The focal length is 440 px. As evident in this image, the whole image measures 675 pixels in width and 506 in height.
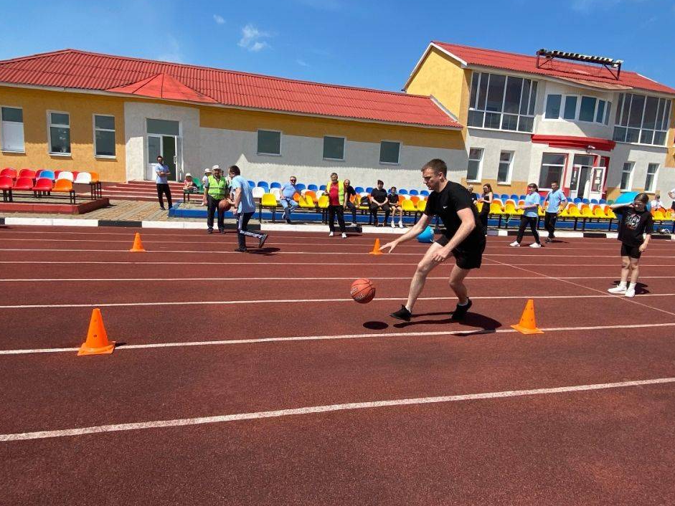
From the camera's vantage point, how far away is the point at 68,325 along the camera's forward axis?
545cm

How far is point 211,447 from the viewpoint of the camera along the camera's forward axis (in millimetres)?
3148

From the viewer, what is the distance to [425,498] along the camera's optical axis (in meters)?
2.75

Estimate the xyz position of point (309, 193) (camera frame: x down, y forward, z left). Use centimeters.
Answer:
(-252, 1889, 120)

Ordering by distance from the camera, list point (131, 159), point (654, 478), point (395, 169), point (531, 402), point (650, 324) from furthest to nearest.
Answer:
1. point (395, 169)
2. point (131, 159)
3. point (650, 324)
4. point (531, 402)
5. point (654, 478)

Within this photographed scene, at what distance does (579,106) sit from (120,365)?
104 feet

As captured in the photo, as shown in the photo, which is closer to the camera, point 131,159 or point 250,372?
point 250,372

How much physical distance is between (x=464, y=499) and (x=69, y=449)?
269cm

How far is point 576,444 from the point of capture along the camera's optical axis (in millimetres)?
3414

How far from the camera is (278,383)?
4170mm

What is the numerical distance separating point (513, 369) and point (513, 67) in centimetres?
2789

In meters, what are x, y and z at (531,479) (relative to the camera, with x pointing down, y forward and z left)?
(1.53, 2.99, -1.31)

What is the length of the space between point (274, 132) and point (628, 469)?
2329cm

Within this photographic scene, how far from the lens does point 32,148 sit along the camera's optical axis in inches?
817

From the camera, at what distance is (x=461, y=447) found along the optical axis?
10.8 feet

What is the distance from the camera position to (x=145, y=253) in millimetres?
10314

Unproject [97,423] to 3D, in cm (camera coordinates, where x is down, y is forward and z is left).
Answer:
(132, 338, 186)

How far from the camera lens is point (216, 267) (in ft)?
30.2

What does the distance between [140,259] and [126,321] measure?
4.30m

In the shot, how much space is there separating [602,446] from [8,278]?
877 centimetres

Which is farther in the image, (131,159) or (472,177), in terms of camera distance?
(472,177)

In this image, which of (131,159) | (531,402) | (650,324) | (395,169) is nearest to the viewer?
(531,402)
